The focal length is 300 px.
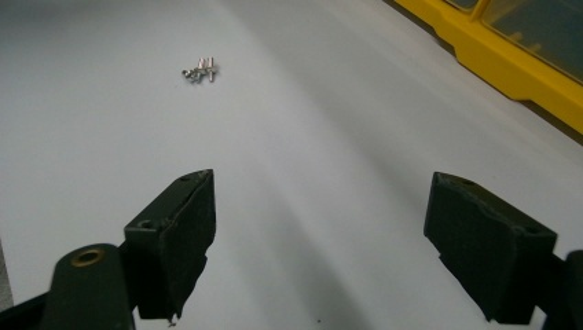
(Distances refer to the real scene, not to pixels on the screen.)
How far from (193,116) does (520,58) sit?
23.0 centimetres

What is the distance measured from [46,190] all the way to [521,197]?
295 millimetres

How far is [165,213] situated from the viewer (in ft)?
0.227

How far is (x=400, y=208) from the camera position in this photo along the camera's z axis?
174mm

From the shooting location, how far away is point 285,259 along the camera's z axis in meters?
0.163

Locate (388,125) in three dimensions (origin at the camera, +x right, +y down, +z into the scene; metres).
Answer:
(0.066, -0.027, 0.203)

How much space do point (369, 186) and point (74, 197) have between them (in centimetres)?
18.6

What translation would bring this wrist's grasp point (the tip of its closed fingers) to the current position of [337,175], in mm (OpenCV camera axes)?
(20, 0, 74)

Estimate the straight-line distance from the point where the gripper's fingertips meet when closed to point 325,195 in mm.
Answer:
70

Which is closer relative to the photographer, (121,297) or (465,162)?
(121,297)

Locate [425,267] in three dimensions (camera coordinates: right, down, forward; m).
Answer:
(0.071, 0.054, 0.157)

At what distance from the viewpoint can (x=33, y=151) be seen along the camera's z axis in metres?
0.209

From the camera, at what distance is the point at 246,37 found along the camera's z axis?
0.257 m

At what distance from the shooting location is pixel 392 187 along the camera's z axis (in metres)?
0.181

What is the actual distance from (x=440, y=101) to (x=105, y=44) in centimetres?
28.4

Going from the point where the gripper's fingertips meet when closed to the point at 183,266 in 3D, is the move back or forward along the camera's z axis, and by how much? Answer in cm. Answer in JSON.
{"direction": "back", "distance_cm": 4.0}

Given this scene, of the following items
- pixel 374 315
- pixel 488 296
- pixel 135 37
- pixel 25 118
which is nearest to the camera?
pixel 488 296

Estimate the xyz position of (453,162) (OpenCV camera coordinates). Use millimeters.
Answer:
(101, -1, 187)

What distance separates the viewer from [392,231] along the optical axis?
0.167 metres

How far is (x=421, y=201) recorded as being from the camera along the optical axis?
176 millimetres

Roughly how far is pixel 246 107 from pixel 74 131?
4.98 inches

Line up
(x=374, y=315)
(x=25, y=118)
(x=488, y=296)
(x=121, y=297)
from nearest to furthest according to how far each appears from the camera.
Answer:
(x=121, y=297)
(x=488, y=296)
(x=374, y=315)
(x=25, y=118)

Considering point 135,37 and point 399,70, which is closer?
point 399,70

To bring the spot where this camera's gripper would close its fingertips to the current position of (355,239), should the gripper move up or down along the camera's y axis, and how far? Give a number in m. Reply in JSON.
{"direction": "down", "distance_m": 0.035}

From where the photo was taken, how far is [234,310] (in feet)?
0.498

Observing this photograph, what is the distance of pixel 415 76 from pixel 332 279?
16.2 centimetres

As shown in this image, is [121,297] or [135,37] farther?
[135,37]
